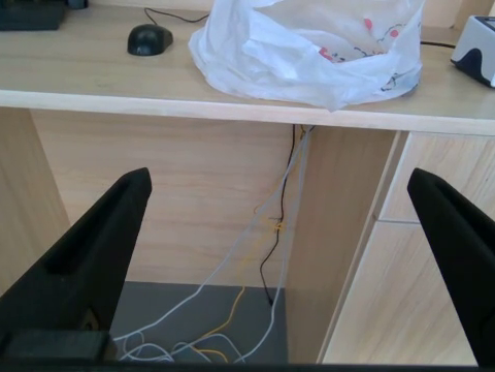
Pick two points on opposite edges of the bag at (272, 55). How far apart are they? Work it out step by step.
Physical span ≈ 27.1 cm
Edge pixels: (192, 55), (420, 55)
Span in pixels = 420 - 192 = 228 px
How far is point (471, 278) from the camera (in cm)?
9.4
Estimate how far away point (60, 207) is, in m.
1.066
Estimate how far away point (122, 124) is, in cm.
90.2
